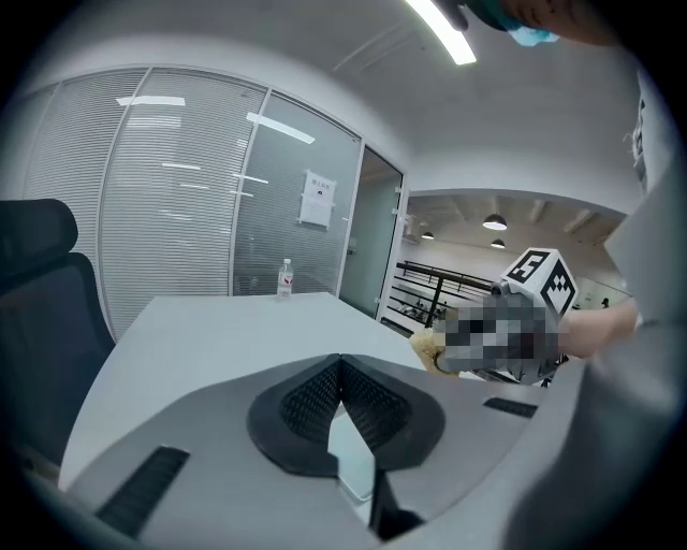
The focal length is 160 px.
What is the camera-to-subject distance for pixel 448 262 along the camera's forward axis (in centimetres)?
270.0

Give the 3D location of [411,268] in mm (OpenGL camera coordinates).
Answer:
(1004, 104, -2138)

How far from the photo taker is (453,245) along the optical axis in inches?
103.34

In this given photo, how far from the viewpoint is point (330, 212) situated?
4.551 ft

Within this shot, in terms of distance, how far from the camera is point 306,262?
137.8 centimetres

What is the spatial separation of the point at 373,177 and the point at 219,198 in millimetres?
1992

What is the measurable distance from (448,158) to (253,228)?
2.347 meters

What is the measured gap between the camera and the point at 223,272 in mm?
978

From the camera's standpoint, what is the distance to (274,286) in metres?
1.252

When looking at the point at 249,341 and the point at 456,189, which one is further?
the point at 456,189

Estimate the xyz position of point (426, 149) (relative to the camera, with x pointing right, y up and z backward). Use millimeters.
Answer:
(1220, 1763, -1765)

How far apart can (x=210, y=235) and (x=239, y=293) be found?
46.1 centimetres

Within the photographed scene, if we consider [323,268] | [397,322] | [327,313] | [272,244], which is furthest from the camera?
[397,322]

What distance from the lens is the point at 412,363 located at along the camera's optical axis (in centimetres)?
40.9

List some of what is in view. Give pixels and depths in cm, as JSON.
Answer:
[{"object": "scrubber", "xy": [428, 345], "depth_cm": 16.1}]

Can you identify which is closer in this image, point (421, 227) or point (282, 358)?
point (282, 358)

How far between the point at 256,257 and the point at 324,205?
0.718 metres

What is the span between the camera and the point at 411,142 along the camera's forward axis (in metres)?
1.846
